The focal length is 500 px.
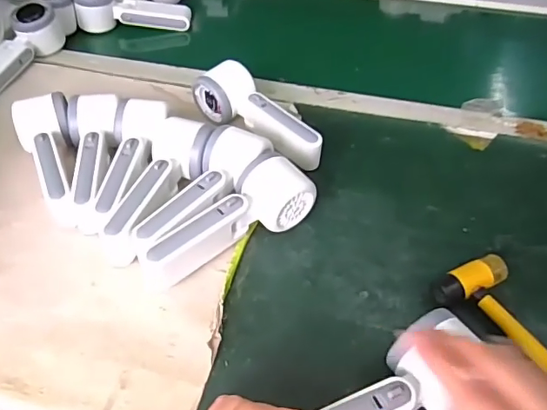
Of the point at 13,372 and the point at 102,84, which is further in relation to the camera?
the point at 102,84

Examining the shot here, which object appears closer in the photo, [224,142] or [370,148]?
[224,142]

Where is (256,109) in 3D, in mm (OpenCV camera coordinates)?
(-19, -103, 540)

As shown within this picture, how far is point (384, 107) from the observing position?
607mm

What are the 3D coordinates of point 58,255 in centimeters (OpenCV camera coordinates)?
(-19.8, 4.7, 45.1)

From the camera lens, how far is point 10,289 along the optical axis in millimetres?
423

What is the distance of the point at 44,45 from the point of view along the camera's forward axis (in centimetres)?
66.1

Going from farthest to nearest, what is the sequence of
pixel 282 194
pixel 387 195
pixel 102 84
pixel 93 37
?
pixel 93 37 > pixel 102 84 > pixel 387 195 > pixel 282 194

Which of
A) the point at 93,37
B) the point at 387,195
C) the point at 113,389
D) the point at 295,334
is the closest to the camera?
the point at 113,389

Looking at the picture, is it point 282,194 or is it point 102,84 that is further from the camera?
point 102,84

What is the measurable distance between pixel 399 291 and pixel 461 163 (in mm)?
184

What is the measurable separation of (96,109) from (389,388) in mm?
385

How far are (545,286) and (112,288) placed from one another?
1.213 ft

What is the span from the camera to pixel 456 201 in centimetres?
50.3

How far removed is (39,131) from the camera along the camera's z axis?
0.504 meters

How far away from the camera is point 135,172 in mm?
471

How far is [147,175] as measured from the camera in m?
0.451

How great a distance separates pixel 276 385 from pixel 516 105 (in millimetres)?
2248

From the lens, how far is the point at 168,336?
39.1 cm

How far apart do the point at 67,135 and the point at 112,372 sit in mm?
260

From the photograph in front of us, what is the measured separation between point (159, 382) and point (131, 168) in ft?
0.665

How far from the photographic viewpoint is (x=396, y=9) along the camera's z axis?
872mm

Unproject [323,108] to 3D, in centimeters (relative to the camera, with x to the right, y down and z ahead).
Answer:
(5.8, -11.6, 60.4)
